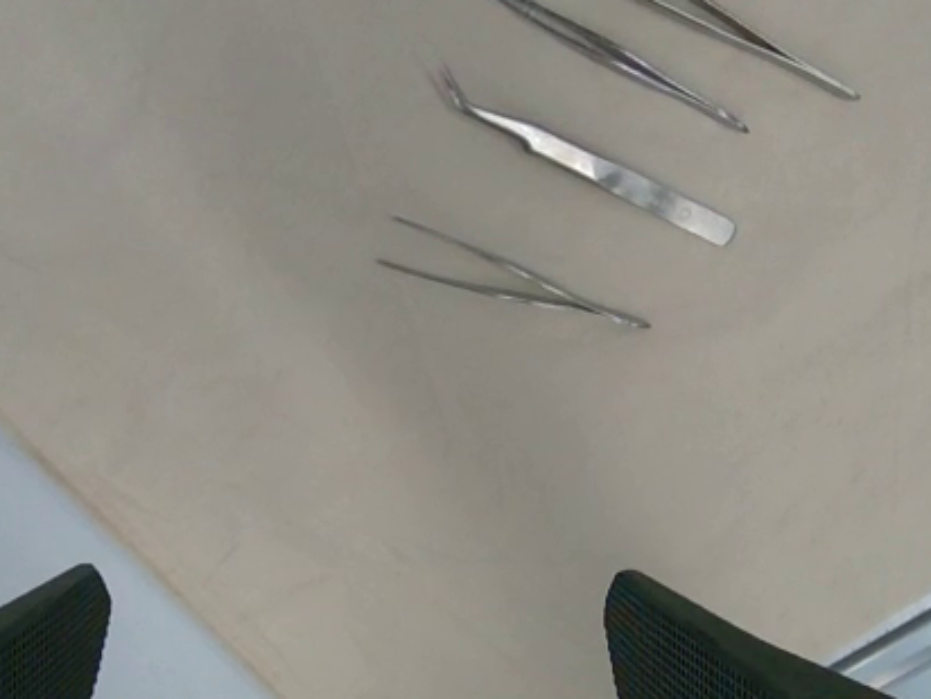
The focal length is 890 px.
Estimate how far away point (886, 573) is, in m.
0.362
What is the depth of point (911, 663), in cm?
37.7
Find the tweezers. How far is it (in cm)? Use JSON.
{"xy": [613, 177], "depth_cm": 30.8}
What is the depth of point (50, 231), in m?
0.317
